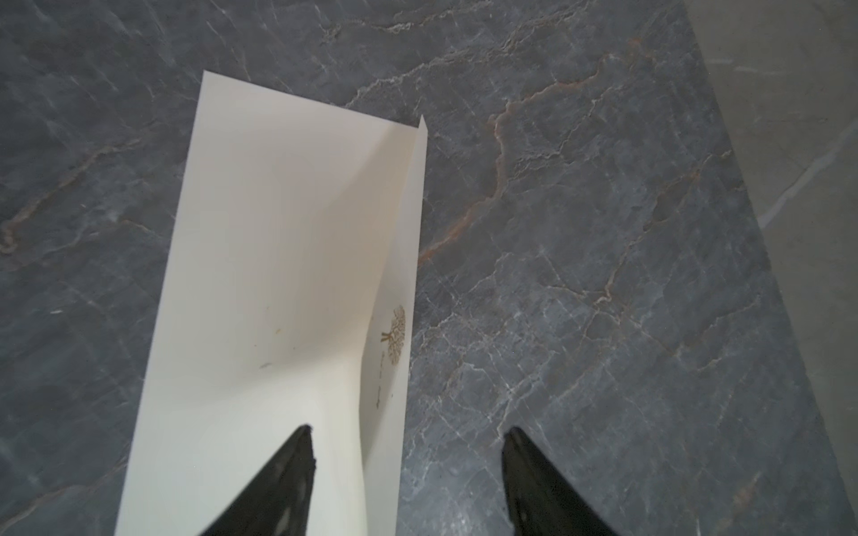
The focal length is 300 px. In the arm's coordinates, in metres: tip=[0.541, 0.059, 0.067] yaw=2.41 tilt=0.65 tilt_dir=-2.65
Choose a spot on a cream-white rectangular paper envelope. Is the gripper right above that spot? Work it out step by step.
Cream-white rectangular paper envelope: at (290, 276)
Spot straight below the gripper: (379, 396)
Error right in the picture ~ -0.042 m
Error up in the picture ~ 0.053 m
Picture right, in the arm's axes = (cos(yaw), sin(yaw)) = (cos(2.41), sin(2.41)) = (-0.744, 0.668)
Picture up, in the arm's axes = (-sin(yaw), cos(yaw)) = (-0.668, -0.744)
Move = error right * picture right + error up * picture up = -0.042 * (-0.744, 0.668) + 0.053 * (-0.668, -0.744) = (-0.004, -0.067) m
New position = tip + move = (0.541, 0.059) + (-0.004, -0.067) = (0.537, -0.008) m
Length of the move = sqrt((-0.004)**2 + (-0.067)**2) = 0.067 m
Lined up (within 0.02 m)? 0.067 >= 0.02, so no
